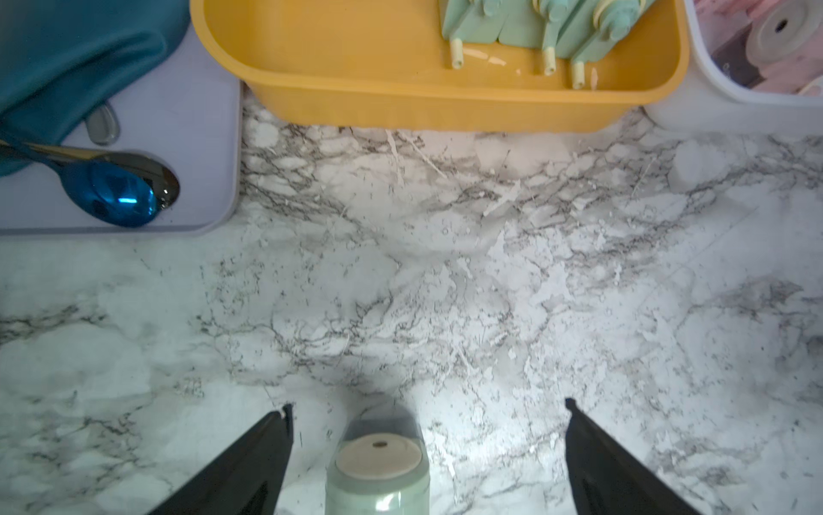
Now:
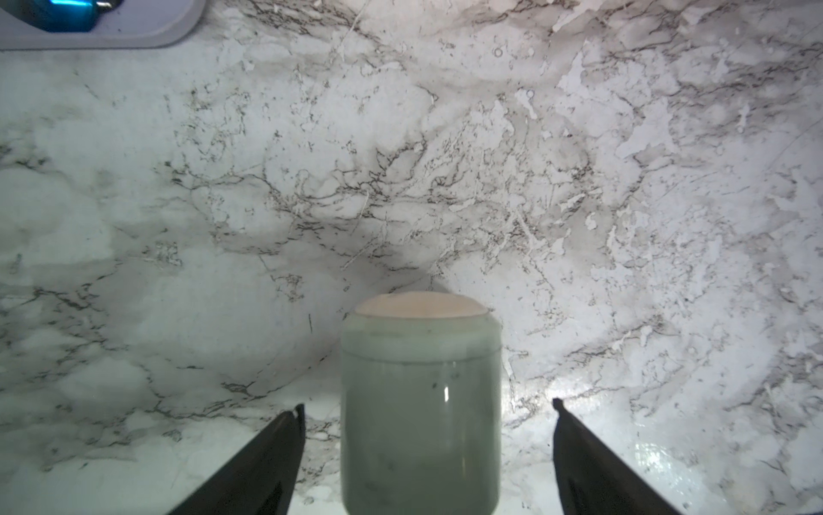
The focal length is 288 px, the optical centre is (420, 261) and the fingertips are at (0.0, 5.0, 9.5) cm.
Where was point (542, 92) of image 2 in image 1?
[476, 259]
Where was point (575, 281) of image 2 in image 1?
[501, 399]
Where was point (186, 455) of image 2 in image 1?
out of view
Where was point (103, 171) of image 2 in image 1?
[148, 323]
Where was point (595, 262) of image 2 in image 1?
[515, 384]
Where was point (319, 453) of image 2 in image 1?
out of view
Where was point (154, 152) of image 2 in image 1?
[189, 308]
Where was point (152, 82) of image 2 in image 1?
[192, 256]
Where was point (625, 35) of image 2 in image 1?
[534, 218]
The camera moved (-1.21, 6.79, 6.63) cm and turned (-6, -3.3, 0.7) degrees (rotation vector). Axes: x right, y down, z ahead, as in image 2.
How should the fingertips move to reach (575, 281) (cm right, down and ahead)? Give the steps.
In image 1: (501, 399)
Lens distortion: small, but non-square pixels can throw off triangulation
Depth by eye ≈ 17.2 cm
Right of the camera = (x − centre x) × depth ÷ focal length = (575 − 420) × 17.2 ÷ 288 = 9.3 cm
Down from the camera = (y − centre y) × depth ÷ focal length = (281 − 261) × 17.2 ÷ 288 = 1.2 cm
Offset = (right, down, depth) − fingertips = (9.3, 1.2, 17.2) − (0.0, 5.0, 9.5) = (9.3, -3.8, 7.7) cm
If I closed now, would that point be between the fingertips? no
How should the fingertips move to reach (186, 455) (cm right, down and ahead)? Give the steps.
In image 1: out of view, so can't triangulate
Depth by eye ≈ 15.6 cm
Right of the camera ≈ -12.8 cm
Down from the camera ≈ 9.9 cm
Offset = (right, down, depth) − fingertips = (-12.8, 9.9, 15.6) − (0.0, 5.0, 9.5) = (-12.8, 4.9, 6.1) cm
If I closed now, would that point be between the fingertips? no
